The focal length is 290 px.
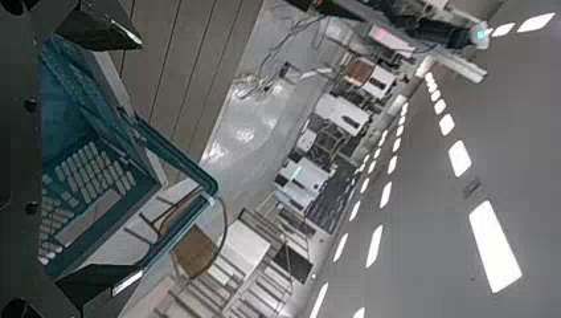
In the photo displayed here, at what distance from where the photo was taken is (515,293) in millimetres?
2072

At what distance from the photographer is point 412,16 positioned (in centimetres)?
170.8

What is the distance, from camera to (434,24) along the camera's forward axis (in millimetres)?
1744

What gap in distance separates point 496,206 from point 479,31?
1925mm

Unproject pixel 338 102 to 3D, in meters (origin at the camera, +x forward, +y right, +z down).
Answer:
(5.547, 1.075, -1.154)

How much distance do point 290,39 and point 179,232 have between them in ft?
9.59

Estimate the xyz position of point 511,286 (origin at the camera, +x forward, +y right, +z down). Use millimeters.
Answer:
(2136, 1717, 935)

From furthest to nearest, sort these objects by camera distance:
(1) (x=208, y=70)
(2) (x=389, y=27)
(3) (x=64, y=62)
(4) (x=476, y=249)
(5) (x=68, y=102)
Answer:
(4) (x=476, y=249), (2) (x=389, y=27), (1) (x=208, y=70), (5) (x=68, y=102), (3) (x=64, y=62)

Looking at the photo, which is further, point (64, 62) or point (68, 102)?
point (68, 102)

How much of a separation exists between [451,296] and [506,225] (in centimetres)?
81.0

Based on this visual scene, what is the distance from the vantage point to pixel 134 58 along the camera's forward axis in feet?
1.44

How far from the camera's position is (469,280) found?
8.482ft

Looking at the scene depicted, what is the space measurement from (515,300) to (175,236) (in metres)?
2.67

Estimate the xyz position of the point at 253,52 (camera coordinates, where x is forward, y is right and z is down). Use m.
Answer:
(2.420, -0.244, -0.930)

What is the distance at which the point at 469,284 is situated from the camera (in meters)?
2.56

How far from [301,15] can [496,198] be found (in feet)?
8.87

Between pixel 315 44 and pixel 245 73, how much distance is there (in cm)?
140.7

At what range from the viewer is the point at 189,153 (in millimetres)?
789

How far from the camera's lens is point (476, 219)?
117.54 inches

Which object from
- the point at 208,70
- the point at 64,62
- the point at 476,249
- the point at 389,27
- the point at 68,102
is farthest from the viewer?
the point at 476,249

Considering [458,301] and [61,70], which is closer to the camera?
[61,70]

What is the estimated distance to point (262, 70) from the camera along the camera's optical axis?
2.77m

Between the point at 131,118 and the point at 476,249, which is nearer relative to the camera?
the point at 131,118
